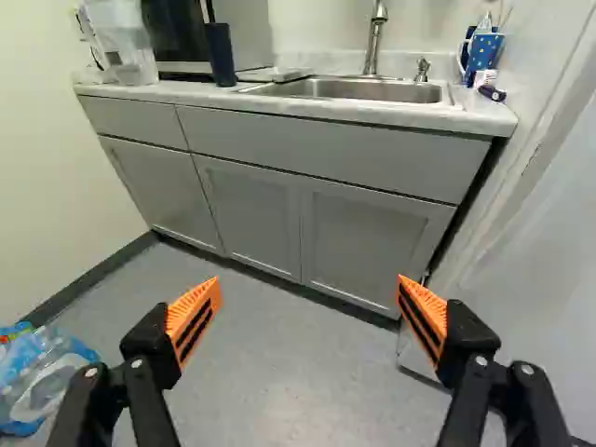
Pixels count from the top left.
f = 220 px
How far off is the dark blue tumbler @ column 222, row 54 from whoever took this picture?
Approx. 70.7 centimeters.
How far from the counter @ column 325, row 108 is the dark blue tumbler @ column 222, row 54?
Approx. 44.3 centimeters.
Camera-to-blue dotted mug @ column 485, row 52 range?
Approx. 68.2 centimeters.
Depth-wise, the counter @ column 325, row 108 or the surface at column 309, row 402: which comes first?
The counter @ column 325, row 108.
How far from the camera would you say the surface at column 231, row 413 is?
Approx. 73.0 centimeters.
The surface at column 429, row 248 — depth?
Approx. 63.9 centimeters.
